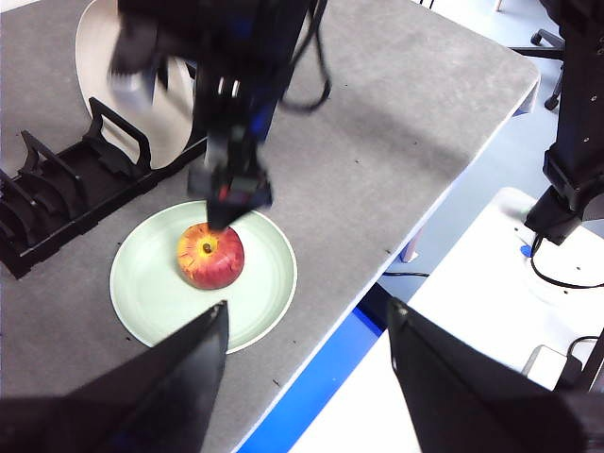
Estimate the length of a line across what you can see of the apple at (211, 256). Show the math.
Actual size ≈ 6.8 cm
Opposite edges: (177, 256), (243, 256)
Size in pixels = 243 − 177 = 66 px
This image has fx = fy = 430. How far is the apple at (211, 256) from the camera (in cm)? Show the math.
Depth = focal length × actual size / size in pixels = 430 × 6.8 / 66 = 44.3 cm
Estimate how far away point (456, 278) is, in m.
0.543
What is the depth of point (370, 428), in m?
0.427
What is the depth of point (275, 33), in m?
0.283
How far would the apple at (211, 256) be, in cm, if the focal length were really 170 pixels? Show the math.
Depth = focal length × actual size / size in pixels = 170 × 6.8 / 66 = 17.5 cm
